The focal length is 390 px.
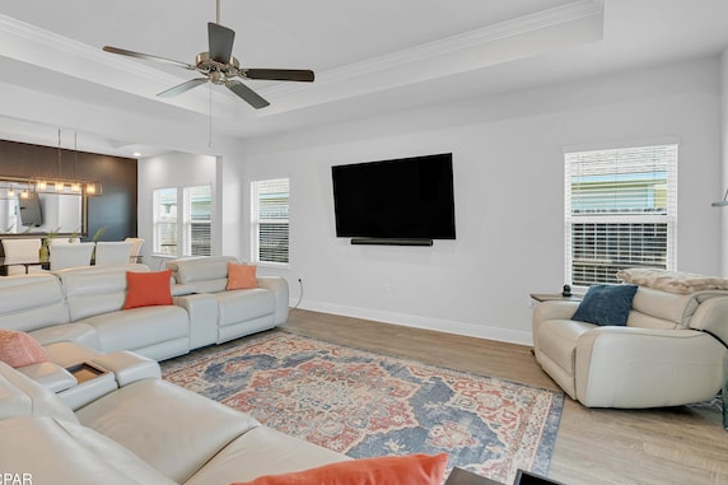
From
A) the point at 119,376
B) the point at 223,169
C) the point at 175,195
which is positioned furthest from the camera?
the point at 175,195

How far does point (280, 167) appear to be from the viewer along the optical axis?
20.0 feet

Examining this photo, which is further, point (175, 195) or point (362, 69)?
point (175, 195)

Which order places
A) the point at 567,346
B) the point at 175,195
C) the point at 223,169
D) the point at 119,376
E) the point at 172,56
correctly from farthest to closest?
the point at 175,195 → the point at 223,169 → the point at 172,56 → the point at 567,346 → the point at 119,376

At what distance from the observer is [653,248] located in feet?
12.3

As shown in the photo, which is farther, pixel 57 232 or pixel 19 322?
pixel 57 232

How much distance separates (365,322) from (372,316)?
176mm

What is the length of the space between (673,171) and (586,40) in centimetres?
148

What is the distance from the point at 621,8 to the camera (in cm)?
265

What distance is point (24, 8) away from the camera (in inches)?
119

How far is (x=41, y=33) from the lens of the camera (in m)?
3.41

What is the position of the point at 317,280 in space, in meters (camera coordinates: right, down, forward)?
(-0.70, 0.56, 5.79)

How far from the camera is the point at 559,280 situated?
4092 mm

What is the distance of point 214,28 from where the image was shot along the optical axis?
215 centimetres

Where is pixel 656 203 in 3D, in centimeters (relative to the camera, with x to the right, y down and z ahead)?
(269, -37, 371)

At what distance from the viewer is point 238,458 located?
1389mm

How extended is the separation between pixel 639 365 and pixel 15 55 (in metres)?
5.51

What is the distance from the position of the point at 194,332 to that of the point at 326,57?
10.3 feet

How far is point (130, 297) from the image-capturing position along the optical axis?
3.75 meters

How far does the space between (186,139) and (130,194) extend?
3566mm

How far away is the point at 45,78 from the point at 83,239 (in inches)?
183

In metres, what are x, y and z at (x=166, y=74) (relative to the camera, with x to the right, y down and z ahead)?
(-2.30, -1.95, 4.39)
